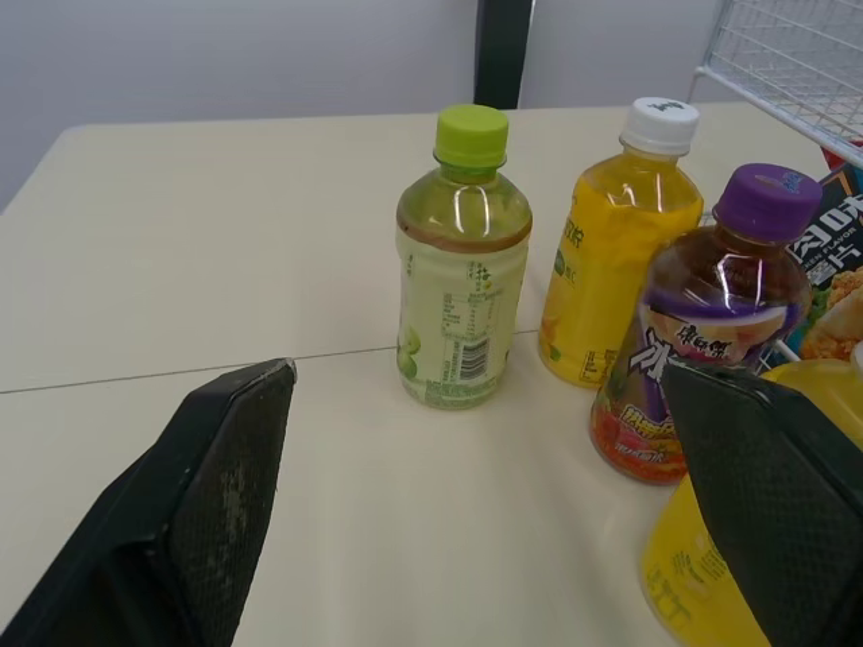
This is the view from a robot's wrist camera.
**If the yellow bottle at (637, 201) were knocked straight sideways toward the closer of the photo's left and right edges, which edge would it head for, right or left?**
right

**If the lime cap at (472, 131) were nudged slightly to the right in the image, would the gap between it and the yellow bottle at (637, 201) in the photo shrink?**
yes

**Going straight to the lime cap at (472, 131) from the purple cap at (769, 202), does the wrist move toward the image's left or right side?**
left

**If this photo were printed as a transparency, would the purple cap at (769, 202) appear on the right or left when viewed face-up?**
right

